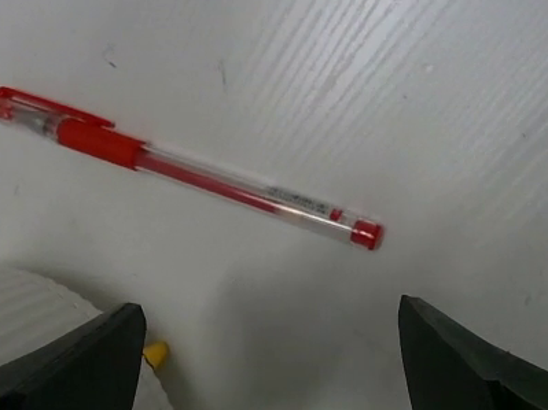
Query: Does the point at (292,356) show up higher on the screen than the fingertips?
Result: no
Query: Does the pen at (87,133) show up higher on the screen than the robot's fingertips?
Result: yes
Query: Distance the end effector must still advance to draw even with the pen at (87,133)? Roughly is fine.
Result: 7 cm
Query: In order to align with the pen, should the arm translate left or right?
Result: left
